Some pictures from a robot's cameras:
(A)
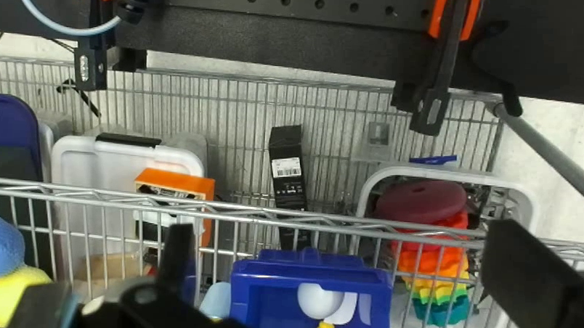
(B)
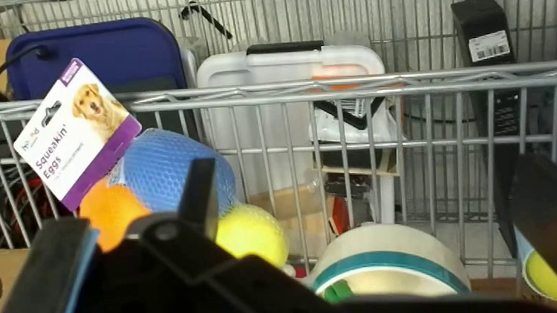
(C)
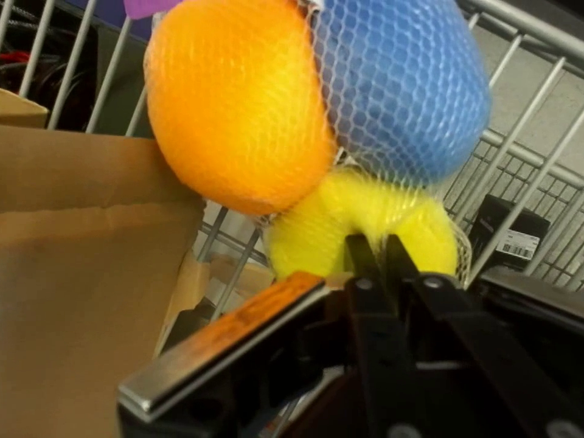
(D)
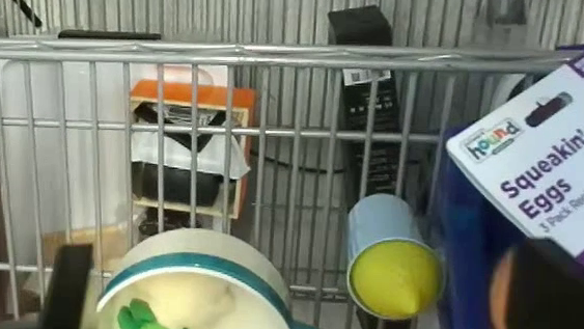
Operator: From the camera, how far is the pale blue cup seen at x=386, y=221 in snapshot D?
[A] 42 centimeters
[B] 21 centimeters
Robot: [A] 42 centimeters
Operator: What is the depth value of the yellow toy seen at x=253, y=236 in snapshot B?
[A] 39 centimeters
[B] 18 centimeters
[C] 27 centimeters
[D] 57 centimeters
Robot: [A] 39 centimeters
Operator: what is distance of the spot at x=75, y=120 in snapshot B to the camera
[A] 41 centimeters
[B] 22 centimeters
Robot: [A] 41 centimeters
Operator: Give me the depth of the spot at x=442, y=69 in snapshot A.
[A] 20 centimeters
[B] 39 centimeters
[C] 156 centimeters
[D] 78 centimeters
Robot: [B] 39 centimeters
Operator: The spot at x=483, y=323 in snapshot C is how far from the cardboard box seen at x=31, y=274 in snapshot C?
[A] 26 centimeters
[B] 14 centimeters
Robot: [B] 14 centimeters
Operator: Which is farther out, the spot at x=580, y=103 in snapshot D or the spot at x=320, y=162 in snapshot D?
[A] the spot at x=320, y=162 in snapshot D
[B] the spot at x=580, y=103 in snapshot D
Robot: [A] the spot at x=320, y=162 in snapshot D
